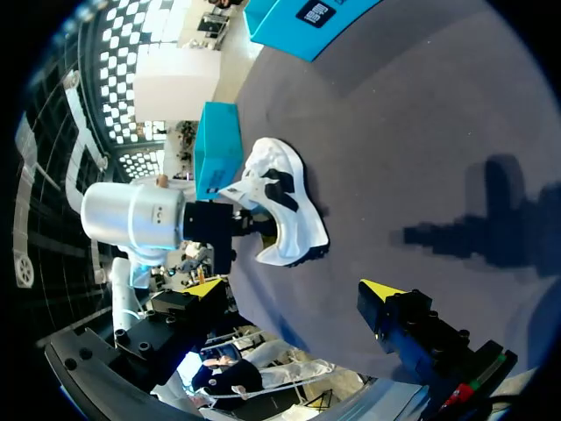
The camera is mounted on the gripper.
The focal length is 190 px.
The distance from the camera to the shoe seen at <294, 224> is 30.4 centimetres.
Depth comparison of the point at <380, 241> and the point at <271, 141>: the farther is the point at <271, 141>.
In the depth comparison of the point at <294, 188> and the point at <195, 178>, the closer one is the point at <294, 188>.
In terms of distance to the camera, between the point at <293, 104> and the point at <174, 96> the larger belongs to the point at <174, 96>.
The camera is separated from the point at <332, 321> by 32.6 centimetres.
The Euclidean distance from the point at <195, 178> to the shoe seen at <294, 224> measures 76.5 centimetres.
